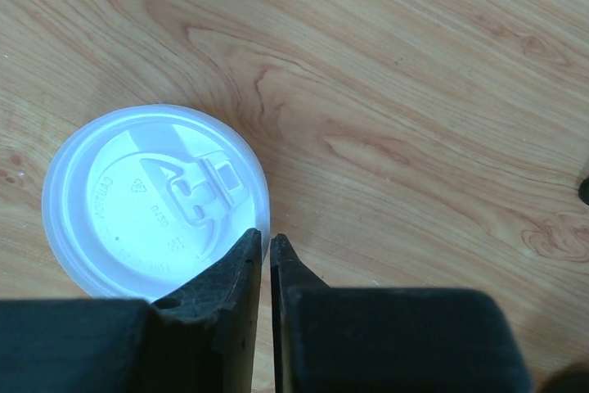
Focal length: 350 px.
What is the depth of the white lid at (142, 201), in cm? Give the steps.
Real size ≈ 9.7 cm
Endpoints: (49, 241), (254, 155)
Size in pixels = √((254 − 49)² + (241 − 155)²) = 222 px
Distance from the camera = focal length × real size ÷ size in pixels = 350 × 9.7 ÷ 222 = 15.3 cm
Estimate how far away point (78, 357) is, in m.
0.030
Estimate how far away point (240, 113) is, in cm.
17.5
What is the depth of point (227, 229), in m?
0.160
